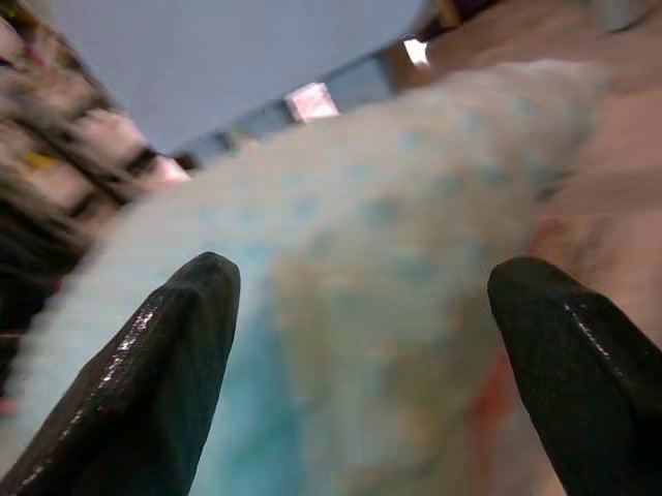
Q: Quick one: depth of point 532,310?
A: 8.2 cm.
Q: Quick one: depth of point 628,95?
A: 84.9 cm.
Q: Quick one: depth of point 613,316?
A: 7.0 cm.
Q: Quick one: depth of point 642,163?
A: 81.2 cm.
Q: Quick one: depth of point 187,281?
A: 8.0 cm.
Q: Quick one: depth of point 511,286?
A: 9.2 cm.
